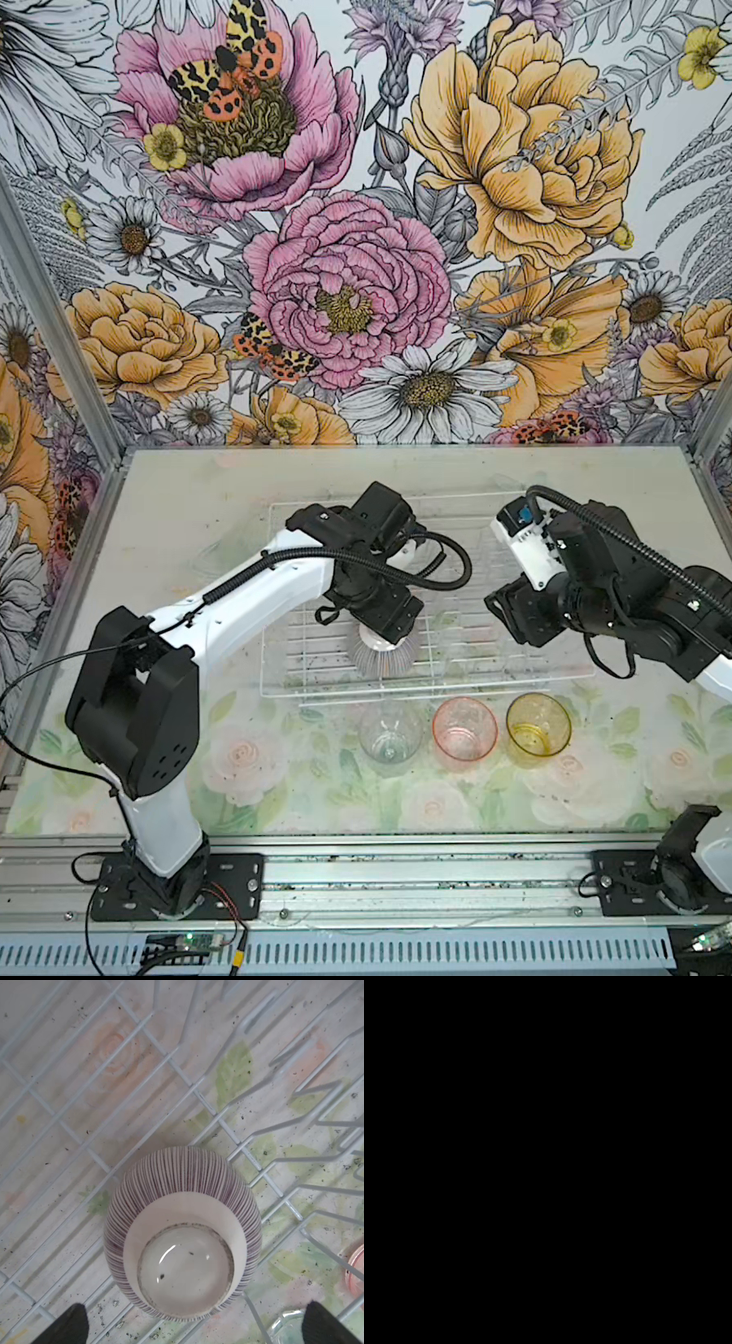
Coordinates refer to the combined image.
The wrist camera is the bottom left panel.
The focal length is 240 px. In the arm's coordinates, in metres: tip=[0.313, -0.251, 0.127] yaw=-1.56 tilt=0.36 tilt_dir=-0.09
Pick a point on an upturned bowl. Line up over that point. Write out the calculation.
Upturned bowl: at (181, 1230)
Spot straight below the gripper: (192, 1275)
Gap right in the image ≈ -0.005 m
Gap up in the image ≈ 0.024 m
Image right, in the arm's axes = (cos(yaw), sin(yaw)) = (cos(-1.56), sin(-1.56)) = (0.011, -1.000)
Image up, in the arm's axes = (-sin(yaw), cos(yaw)) = (1.000, 0.011)
Move = gap right × image right + gap up × image up = -0.005 × (0.011, -1.000) + 0.024 × (1.000, 0.011) = (0.024, 0.005) m
Target = tip + move = (0.313, -0.251) + (0.024, 0.005) = (0.337, -0.246) m
Distance to move = √(0.024² + 0.005²) = 0.025 m
Lined up already (within 0.02 m)? 0.025 ≥ 0.02, so no
